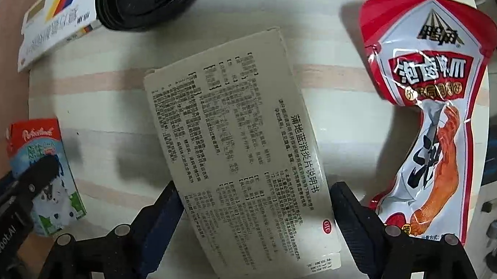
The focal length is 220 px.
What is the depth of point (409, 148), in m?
0.12
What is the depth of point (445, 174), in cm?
10.2
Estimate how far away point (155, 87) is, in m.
0.10
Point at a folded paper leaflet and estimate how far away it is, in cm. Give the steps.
Location: (244, 147)
Endpoints: (176, 189), (317, 144)
Size in pixels = √((317 − 176)² + (189 − 144)²) = 148 px
Physical size ≈ 6.8 cm
Distance = focal length × physical size ÷ size in pixels = 220 × 6.8 ÷ 148 = 10.1 cm
